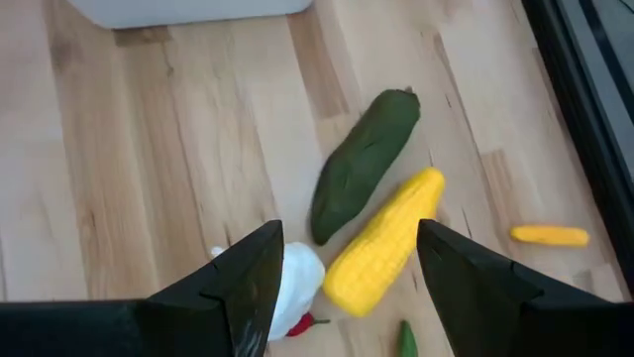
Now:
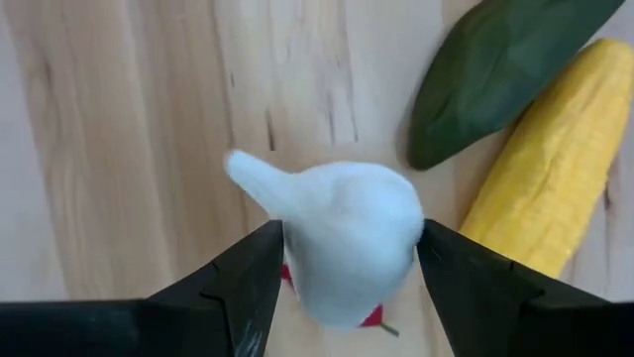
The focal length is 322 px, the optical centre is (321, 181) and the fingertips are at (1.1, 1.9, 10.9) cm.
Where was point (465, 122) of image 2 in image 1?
[336, 213]
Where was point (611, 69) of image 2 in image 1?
[427, 181]
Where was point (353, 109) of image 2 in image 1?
[277, 215]
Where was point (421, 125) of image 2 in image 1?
[314, 218]
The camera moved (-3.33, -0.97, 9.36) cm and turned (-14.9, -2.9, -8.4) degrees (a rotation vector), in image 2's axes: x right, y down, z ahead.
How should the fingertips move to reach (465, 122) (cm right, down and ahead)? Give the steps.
In image 1: (336, 213)
Lens distortion: small
Without the rotation = (336, 213) rotated by (14.9, 2.9, 8.4) degrees = (354, 132)
Disparity in x = 354 - 465 = -111 px
Pixels from centre = 354 - 321 = 33 px
Depth = (focal length * move right - pixels from centre * move ahead) / disparity = (322 * (-3.33) - 33 * 9.36) / (-111) = (-1072.26 - 308.88) / (-111) = -1381.14 / (-111) = 12.4 cm
Right of the camera = (x - centre x) * depth / focal length = (465 - 321) * 12.4 / 322 = 5.5 cm
Down from the camera = (y - centre y) * depth / focal length = (122 - 181) * 12.4 / 322 = -2.3 cm
Offset = (right, down, depth) - fingertips = (5.5, -2.3, 12.4) - (1.1, 1.9, 10.9) = (4.4, -4.2, 1.5) cm
Between the fingers? no
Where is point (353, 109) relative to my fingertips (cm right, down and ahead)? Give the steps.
In image 1: (277, 215)
Lens distortion: small
Without the rotation = (277, 215) rotated by (14.9, 2.9, 8.4) degrees = (295, 125)
Disparity in x = 295 - 353 = -58 px
Pixels from centre = 295 - 321 = -26 px
Depth = (focal length * move right - pixels from centre * move ahead) / disparity = (322 * (-3.33) - (-26) * 9.36) / (-58) = (-1072.26 - (-243.36)) / (-58) = -828.9 / (-58) = 14.3 cm
Right of the camera = (x - centre x) * depth / focal length = (353 - 321) * 14.3 / 322 = 1.4 cm
Down from the camera = (y - centre y) * depth / focal length = (109 - 181) * 14.3 / 322 = -3.2 cm
Offset = (right, down, depth) - fingertips = (1.4, -3.2, 14.3) - (1.1, 1.9, 10.9) = (0.3, -5.1, 3.4) cm
Between the fingers? no
